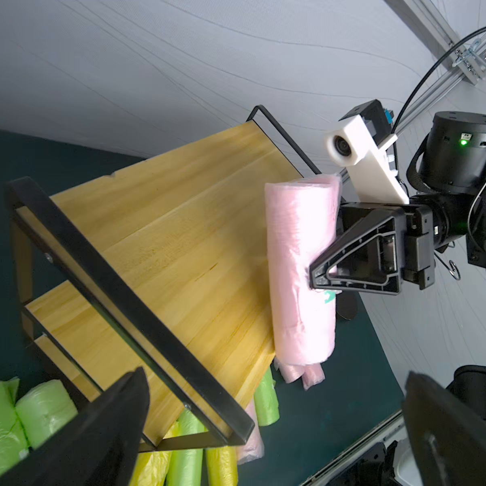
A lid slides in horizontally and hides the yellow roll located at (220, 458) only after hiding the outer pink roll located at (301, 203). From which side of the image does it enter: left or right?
Right.
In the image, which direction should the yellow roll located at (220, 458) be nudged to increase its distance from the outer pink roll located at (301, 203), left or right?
Left.
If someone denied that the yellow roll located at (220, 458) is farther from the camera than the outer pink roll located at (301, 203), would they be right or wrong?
Wrong.
